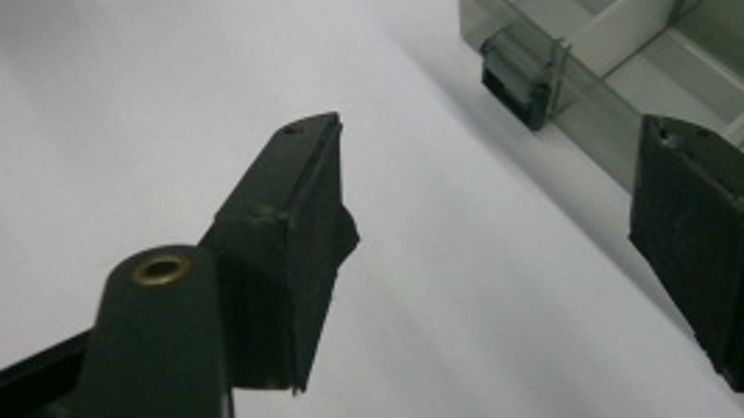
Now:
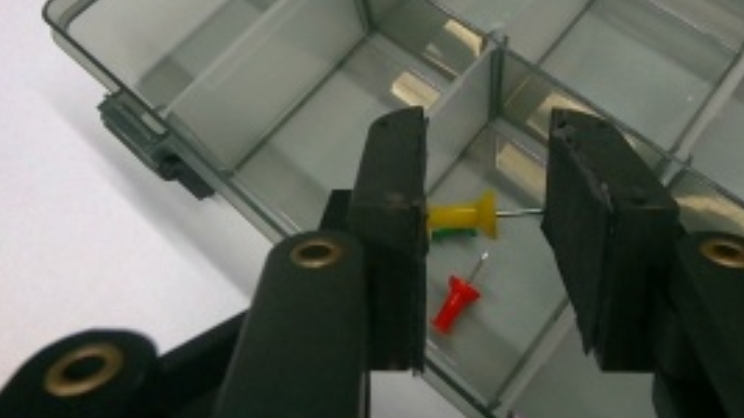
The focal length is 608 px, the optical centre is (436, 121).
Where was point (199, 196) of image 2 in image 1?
[532, 128]
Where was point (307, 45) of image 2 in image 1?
[639, 22]
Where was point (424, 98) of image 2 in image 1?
[715, 86]
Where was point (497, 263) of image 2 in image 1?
out of view
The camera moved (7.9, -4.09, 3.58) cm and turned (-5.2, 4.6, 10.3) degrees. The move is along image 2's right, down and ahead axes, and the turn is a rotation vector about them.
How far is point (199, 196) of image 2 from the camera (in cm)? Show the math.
Match in image 1: (532, 128)
Lens distortion: small
Corrected for the turn = (532, 128) rotated by (5.2, -4.6, -10.3) degrees = (478, 60)
Shift in x = 478 - 199 = 279 px
Pixels from centre = 478 - 436 = 42 px
Depth = (focal length * move right - pixels from centre * move ahead) / shift = (608 * 7.9 - 42 * 3.58) / 279 = (4803.2 - 150.36) / 279 = 4652.84 / 279 = 16.7 cm
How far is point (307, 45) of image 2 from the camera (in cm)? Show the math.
Match in image 1: (639, 22)
Lens distortion: small
Corrected for the turn = (639, 22) rotated by (5.2, -4.6, -10.3) degrees = (564, -63)
Shift in x = 564 - 307 = 257 px
Pixels from centre = 564 - 436 = 128 px
Depth = (focal length * move right - pixels from centre * move ahead) / shift = (608 * 7.9 - 128 * 3.58) / 257 = (4803.2 - 458.24) / 257 = 4344.96 / 257 = 16.9 cm
